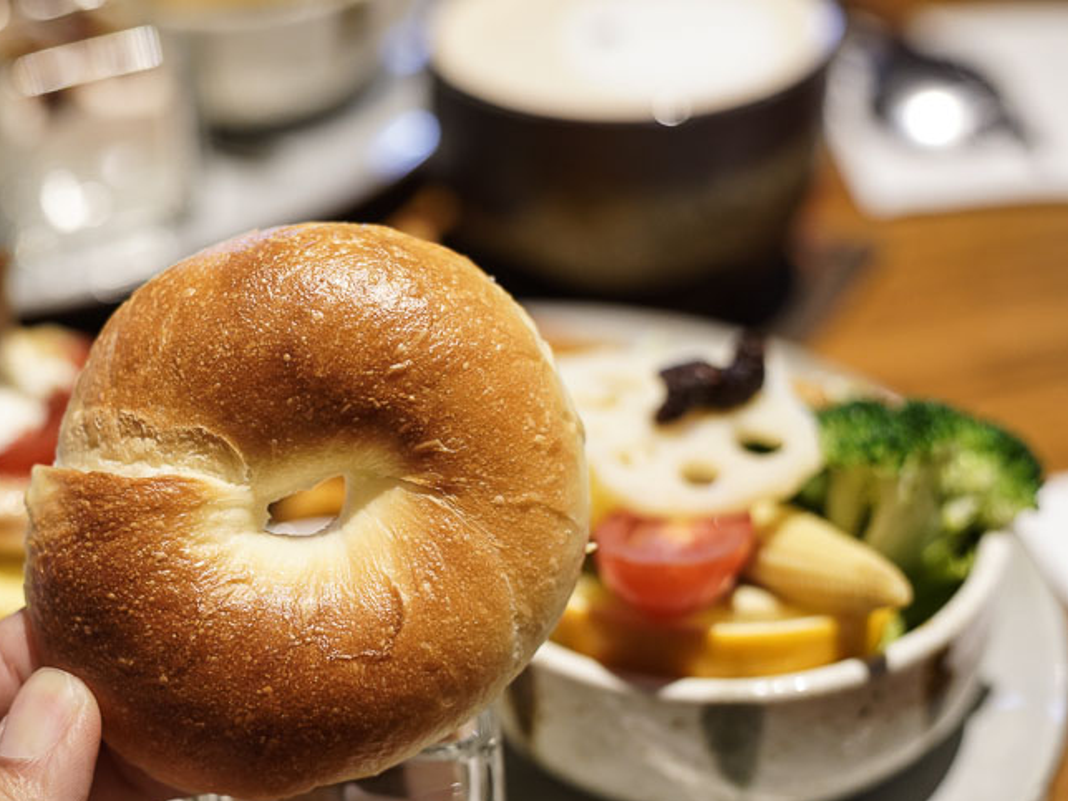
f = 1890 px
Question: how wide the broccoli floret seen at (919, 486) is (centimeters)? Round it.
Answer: 5 cm.

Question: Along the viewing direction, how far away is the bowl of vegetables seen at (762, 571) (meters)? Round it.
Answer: 0.46 m.

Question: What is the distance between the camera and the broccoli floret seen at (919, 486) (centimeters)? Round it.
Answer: 46 cm.

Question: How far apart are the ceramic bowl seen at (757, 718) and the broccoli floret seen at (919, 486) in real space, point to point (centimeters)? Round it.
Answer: 7 cm.

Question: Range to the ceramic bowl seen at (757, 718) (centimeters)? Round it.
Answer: 44 cm.

